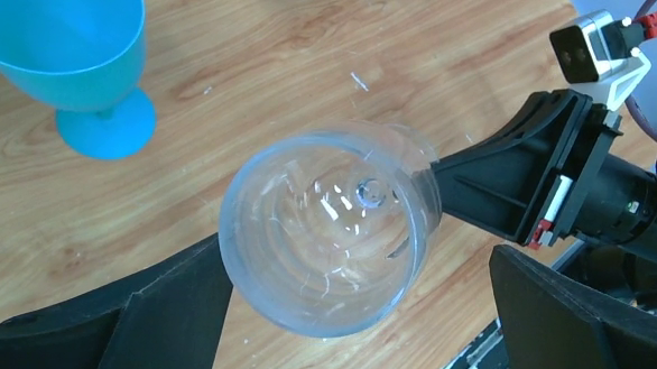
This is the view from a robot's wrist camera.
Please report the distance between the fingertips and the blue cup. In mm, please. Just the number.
272

